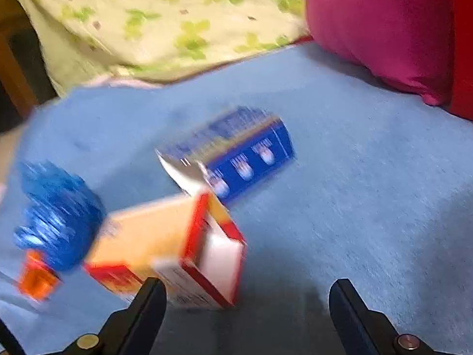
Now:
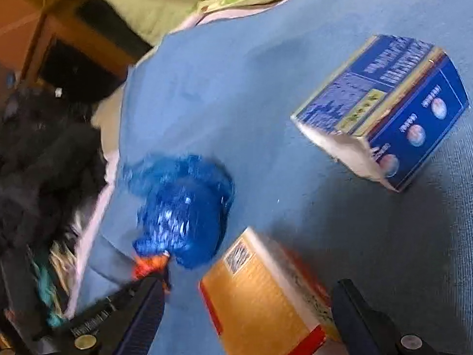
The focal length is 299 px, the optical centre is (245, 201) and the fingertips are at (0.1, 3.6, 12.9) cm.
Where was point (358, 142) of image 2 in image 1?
[199, 168]
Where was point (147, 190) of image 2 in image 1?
[38, 193]
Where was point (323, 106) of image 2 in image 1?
[181, 146]
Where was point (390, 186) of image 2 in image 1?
[218, 201]
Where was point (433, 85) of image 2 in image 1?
[264, 138]
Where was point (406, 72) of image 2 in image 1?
[246, 128]
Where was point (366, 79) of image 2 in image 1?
[216, 131]
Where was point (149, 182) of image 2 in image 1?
[41, 187]
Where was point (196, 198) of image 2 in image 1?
[78, 210]
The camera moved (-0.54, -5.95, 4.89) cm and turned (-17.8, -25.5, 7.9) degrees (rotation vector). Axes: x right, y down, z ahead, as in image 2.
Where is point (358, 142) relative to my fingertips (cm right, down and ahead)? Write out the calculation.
In image 1: (199, 168)
Lens distortion: small
Corrected for the turn = (199, 168) rotated by (17.8, 25.5, -7.9) degrees = (326, 61)
Disparity in y = 61 − 142 = -81 px
Pixels from centre = 61 − 201 = -140 px
Depth = (focal length × move down − pixels from centre × move ahead) / disparity = (299 × (-5.95) − (-140) × 4.89) / (-81) = (-1779.05 − (-684.6)) / (-81) = -1094.45 / (-81) = 13.5 cm
Right of the camera ≈ 5.5 cm
Down from the camera ≈ -2.9 cm
Offset = (right, down, depth) − fingertips = (5.5, -2.9, 13.5) − (0.1, 3.6, 12.9) = (5.4, -6.5, 0.6) cm
Is that point where the fingertips would close? no
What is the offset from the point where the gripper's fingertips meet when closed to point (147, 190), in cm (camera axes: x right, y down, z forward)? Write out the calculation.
In image 1: (38, 193)
Lens distortion: too large to triangulate
Estimated depth ≈ 24.5 cm
Right of the camera ≈ -8.4 cm
Down from the camera ≈ -0.9 cm
Offset = (right, down, depth) − fingertips = (-8.4, -0.9, 24.5) − (0.1, 3.6, 12.9) = (-8.5, -4.5, 11.6) cm
Is that point where the fingertips would close? no
